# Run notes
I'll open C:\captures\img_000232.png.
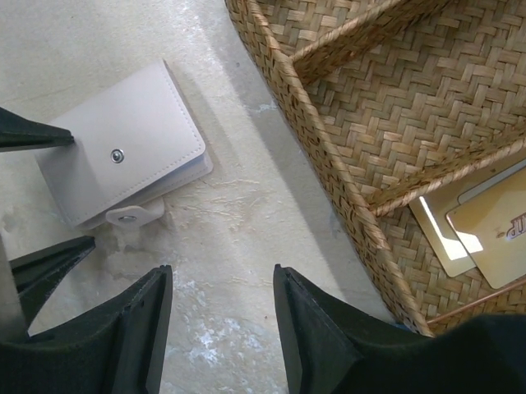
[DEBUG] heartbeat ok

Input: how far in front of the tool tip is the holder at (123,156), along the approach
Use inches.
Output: 3.9
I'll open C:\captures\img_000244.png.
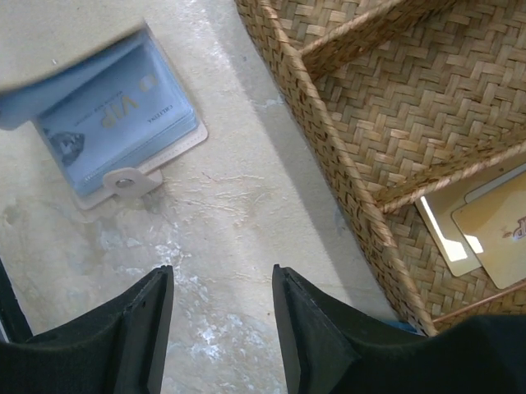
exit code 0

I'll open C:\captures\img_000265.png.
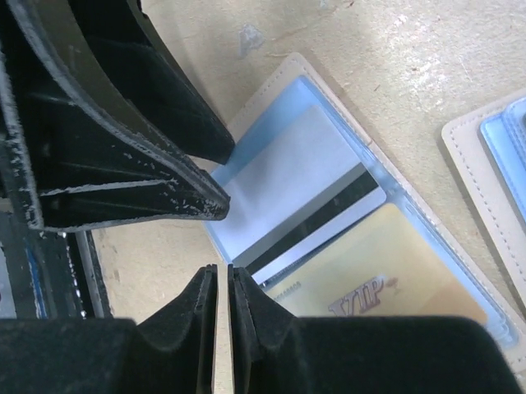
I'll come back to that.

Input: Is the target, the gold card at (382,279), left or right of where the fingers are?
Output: right
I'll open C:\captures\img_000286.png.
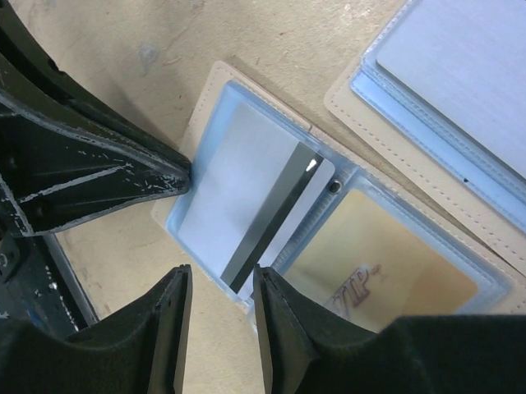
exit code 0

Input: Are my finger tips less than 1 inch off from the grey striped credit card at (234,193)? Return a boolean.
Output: false
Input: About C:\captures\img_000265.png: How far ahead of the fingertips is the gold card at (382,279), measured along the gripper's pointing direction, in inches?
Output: 0.4
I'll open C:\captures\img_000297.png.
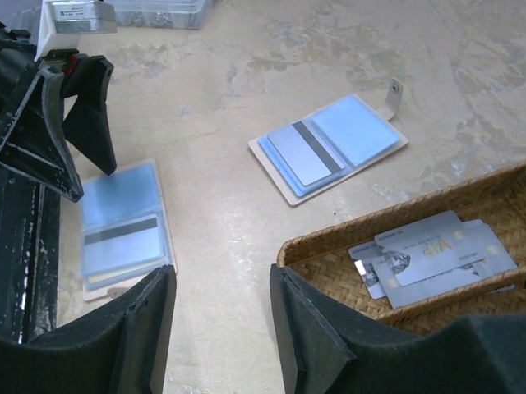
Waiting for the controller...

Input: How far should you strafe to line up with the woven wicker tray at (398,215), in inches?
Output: 6.4 right
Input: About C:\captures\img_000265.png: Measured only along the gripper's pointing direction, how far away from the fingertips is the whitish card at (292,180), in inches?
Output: 2.3
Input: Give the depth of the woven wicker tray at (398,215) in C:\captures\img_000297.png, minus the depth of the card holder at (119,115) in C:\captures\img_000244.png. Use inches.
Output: 3.6
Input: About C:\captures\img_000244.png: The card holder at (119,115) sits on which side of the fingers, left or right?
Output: left
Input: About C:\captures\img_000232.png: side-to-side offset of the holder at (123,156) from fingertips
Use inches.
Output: 2.4 left
